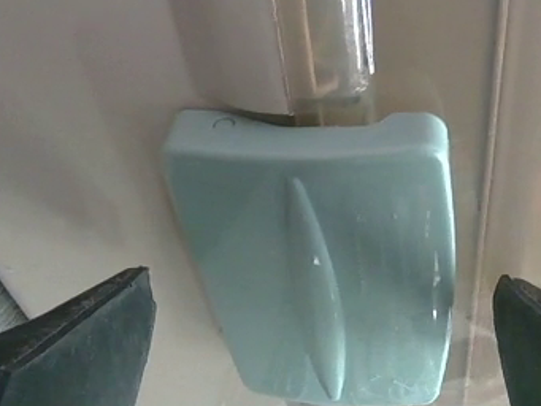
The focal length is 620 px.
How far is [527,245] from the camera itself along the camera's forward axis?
0.137 metres

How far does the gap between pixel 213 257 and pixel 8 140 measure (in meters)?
0.053

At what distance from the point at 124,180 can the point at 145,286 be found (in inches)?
0.99

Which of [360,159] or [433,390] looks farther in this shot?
[433,390]

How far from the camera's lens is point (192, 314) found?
0.583 feet

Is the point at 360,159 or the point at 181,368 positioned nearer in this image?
the point at 360,159

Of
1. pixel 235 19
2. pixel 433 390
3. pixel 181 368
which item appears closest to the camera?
pixel 235 19

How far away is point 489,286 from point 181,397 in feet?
0.394

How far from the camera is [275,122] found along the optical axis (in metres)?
0.119

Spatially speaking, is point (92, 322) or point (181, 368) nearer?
point (92, 322)

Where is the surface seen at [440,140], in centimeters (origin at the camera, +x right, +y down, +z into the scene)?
(3.0, -1.1, 10.8)

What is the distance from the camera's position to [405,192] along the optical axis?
11.1 centimetres

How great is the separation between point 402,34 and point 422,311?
5.9 centimetres

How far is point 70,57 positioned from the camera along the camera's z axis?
122mm

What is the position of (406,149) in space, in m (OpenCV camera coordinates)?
(0.024, -0.009, 0.107)

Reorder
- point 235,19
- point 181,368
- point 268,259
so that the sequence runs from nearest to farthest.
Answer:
point 235,19, point 268,259, point 181,368

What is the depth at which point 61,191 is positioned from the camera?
15.2cm

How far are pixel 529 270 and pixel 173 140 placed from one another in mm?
87

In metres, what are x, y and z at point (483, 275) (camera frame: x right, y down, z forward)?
(0.051, 0.017, 0.145)

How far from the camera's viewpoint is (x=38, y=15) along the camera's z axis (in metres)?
0.117

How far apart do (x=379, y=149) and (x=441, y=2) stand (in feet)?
0.088

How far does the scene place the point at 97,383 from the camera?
11.7 centimetres

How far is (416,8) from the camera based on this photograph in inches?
4.07
